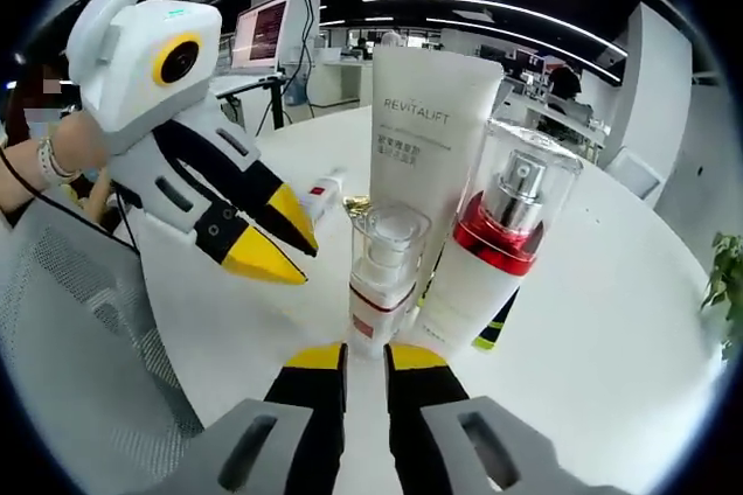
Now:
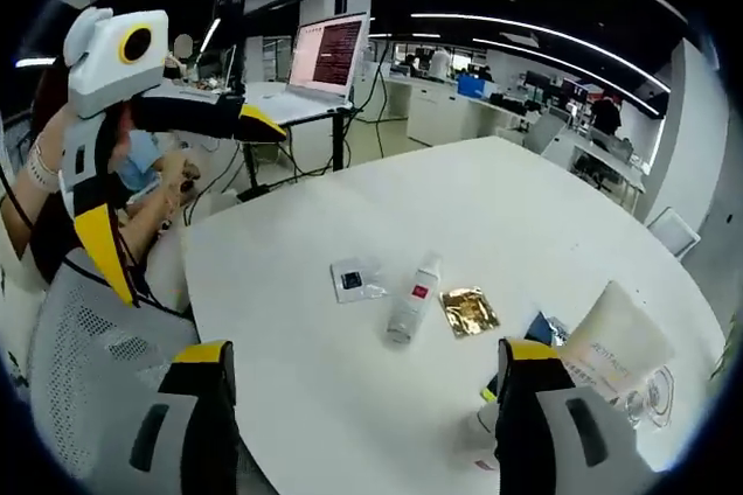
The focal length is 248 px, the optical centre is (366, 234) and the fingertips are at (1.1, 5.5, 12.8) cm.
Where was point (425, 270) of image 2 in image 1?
[327, 177]
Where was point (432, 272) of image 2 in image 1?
[333, 179]
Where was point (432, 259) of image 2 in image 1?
[336, 173]
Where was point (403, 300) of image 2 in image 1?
[301, 197]
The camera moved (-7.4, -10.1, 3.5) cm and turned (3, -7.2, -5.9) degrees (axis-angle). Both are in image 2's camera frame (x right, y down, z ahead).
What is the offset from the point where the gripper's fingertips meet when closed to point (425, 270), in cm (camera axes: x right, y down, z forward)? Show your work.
Match in image 1: (327, 177)
Lens distortion: small
With the camera's turn undone = (327, 177) rotated by (-3, 7.2, 5.9) degrees = (364, 189)
Disparity in y = 189 - 270 = -81 px
Pixels from centre = 189 - 234 = -45 px
Depth = (focal length × move down - pixels from centre × move ahead) / disparity = (248 × (-10.1) - (-45) × 3.5) / (-81) = (-2504.8 - (-157.5)) / (-81) = -2347.3 / (-81) = 29.0 cm
Right of the camera ≈ 7.1 cm
Down from the camera ≈ 4.4 cm
Offset = (right, down, depth) - fingertips = (7.1, 4.4, 29.0) - (1.1, 5.5, 12.8) = (6.0, -1.1, 16.2) cm
Between the fingers? no
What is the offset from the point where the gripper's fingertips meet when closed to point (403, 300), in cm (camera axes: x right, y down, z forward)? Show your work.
Match in image 1: (301, 197)
Lens distortion: small
With the camera's turn undone = (301, 197) rotated by (-3, 7.2, 5.9) degrees = (337, 206)
Disparity in y = 206 - 300 = -94 px
Pixels from centre = 206 - 234 = -28 px
Depth = (focal length × move down - pixels from centre × move ahead) / disparity = (248 × (-10.1) - (-28) × 3.5) / (-94) = (-2504.8 - (-98)) / (-94) = -2406.8 / (-94) = 25.6 cm
Right of the camera ≈ 3.9 cm
Down from the camera ≈ 7.1 cm
Offset = (right, down, depth) - fingertips = (3.9, 7.1, 25.6) - (1.1, 5.5, 12.8) = (2.8, 1.6, 12.8) cm
Between the fingers? no
